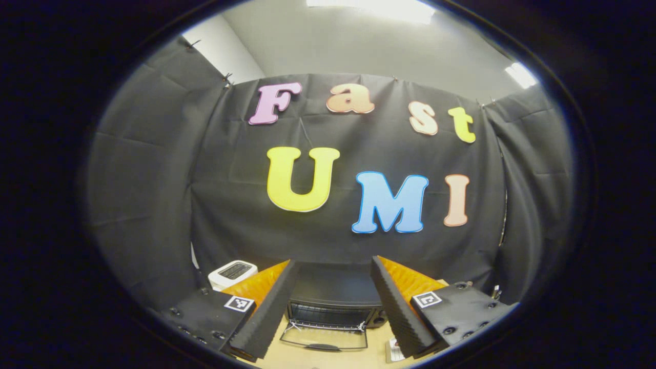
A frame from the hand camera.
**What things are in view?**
Colourful letters on a black cloth backdrop, ceiling lights, two gripper fingers with markers, a white device with a dark display, and a black object with a wire-like front on a table.

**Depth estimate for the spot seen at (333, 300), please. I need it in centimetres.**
38.0 centimeters.

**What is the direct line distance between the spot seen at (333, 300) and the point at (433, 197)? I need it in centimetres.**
68.9 centimeters.

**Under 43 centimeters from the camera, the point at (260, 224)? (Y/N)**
N.

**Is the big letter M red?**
No, it's blue.

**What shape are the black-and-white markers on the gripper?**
Square.

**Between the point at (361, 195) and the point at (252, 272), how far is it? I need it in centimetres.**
61.0 centimeters.

